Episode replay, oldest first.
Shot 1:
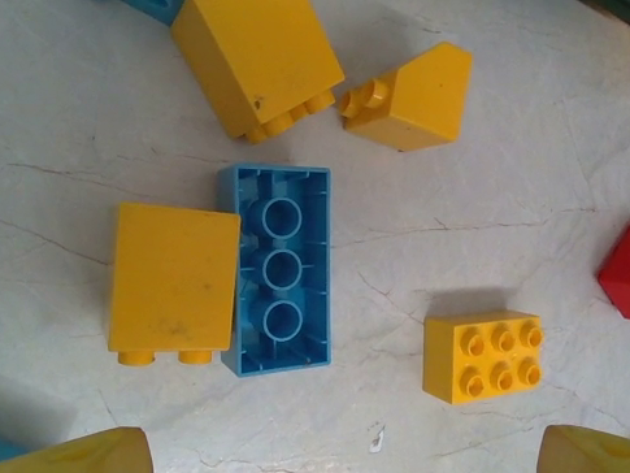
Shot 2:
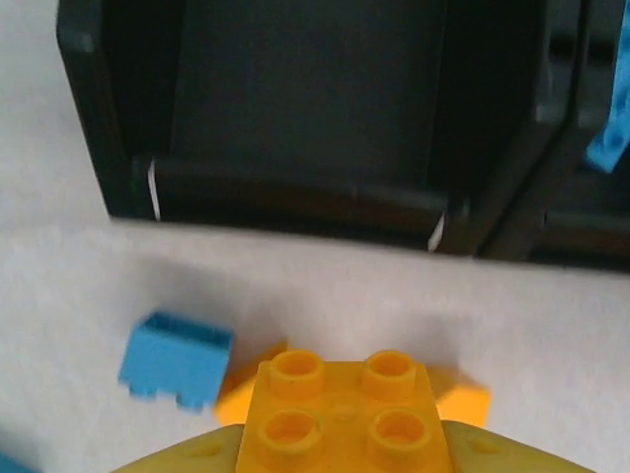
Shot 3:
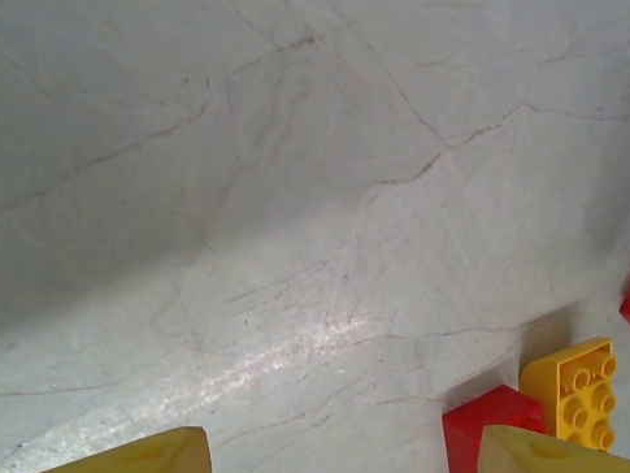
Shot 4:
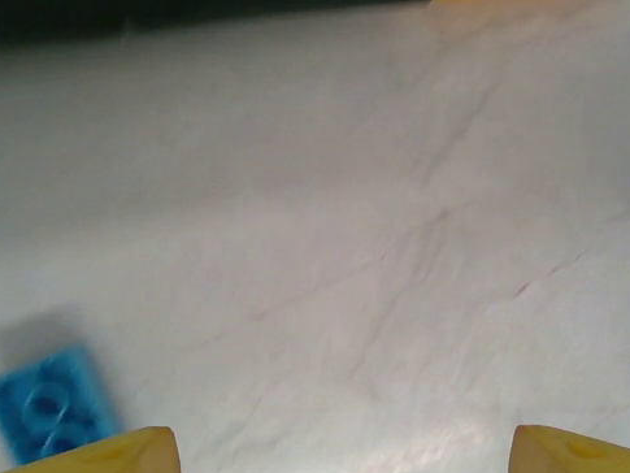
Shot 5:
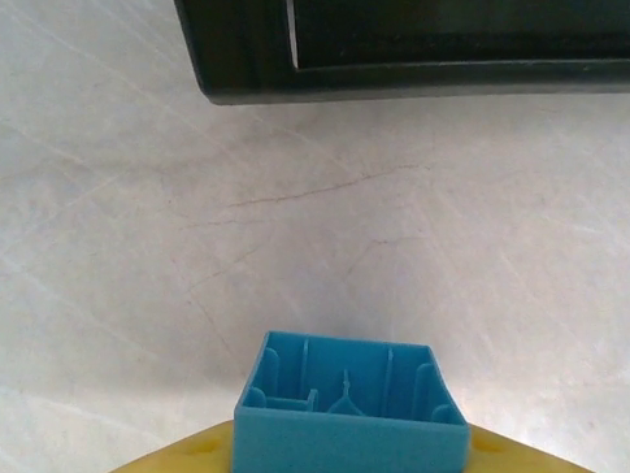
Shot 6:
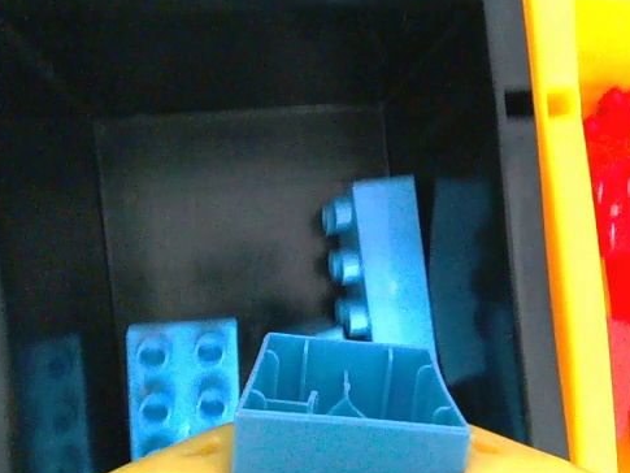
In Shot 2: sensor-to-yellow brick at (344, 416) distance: 7.9 cm
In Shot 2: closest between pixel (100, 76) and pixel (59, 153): Pixel (100, 76)
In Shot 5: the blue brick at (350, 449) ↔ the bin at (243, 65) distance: 5.7 cm
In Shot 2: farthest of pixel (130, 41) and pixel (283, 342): Pixel (283, 342)
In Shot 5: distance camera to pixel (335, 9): 7.3 cm
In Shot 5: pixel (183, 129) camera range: 11.2 cm
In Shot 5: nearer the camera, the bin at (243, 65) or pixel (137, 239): The bin at (243, 65)
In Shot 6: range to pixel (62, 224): 13.0 cm
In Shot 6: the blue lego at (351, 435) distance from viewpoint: 6.5 cm
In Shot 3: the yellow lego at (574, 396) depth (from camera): 18.7 cm
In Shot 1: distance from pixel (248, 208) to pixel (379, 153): 6.3 cm
